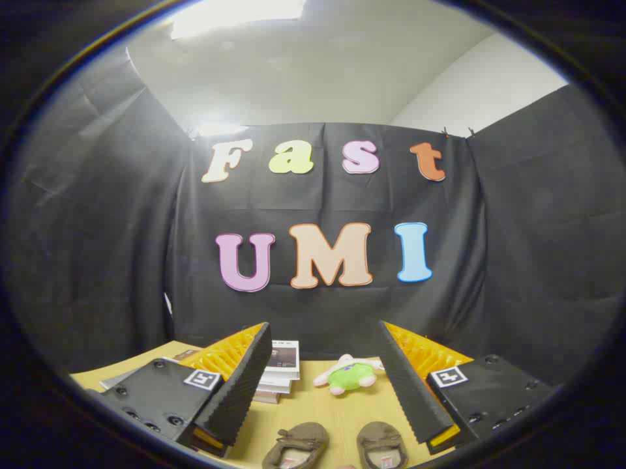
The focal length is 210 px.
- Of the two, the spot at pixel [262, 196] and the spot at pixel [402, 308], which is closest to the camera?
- The spot at pixel [402, 308].
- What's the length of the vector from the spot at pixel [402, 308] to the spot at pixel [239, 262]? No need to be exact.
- Approx. 847 mm.
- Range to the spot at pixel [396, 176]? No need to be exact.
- Approx. 1059 mm.
